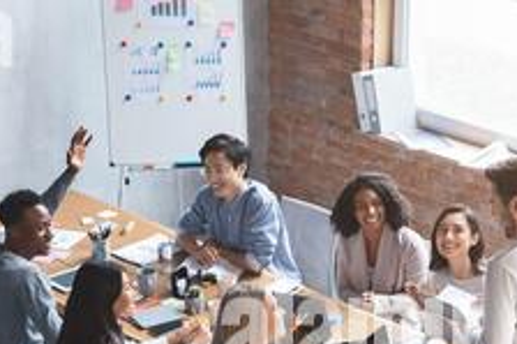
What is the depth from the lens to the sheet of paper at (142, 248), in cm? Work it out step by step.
Opposite edges: (116, 260), (173, 240)
Physical size across the view ≈ 24.9 cm
Apparent size = √((173 - 116)² + (260 - 240)²) = 60 px
Focal length ≈ 1580 px
Depth = focal length × physical size / apparent size = 1580 × 24.9 / 60 = 655.7 cm
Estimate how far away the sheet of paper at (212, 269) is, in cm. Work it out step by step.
Opposite edges: (181, 264), (240, 274)
Physical size across the view ≈ 24.2 cm
Apparent size = √((240 - 181)² + (274 - 264)²) = 60 px
Depth = focal length × physical size / apparent size = 1580 × 24.2 / 60 = 637.3 cm
